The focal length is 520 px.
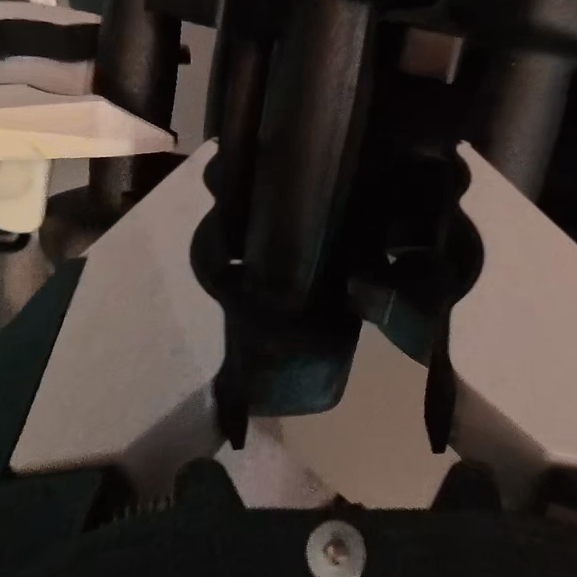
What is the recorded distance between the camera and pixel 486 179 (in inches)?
4.21

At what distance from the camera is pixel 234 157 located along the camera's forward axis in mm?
162

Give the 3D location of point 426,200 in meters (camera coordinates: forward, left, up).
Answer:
(0.173, -0.048, 0.031)

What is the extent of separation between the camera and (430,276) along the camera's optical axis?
0.154 metres

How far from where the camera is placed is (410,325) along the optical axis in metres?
0.147

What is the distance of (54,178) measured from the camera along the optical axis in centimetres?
70.7

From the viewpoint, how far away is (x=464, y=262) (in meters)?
0.097

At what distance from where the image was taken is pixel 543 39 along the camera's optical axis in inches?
5.75

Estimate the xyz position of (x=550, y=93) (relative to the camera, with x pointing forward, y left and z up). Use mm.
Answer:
(160, -89, 66)

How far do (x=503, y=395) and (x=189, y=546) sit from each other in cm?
4.1

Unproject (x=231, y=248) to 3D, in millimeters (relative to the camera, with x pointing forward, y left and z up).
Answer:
(163, 16, 14)

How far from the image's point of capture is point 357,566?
0.056m

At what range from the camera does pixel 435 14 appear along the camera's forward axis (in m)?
0.179
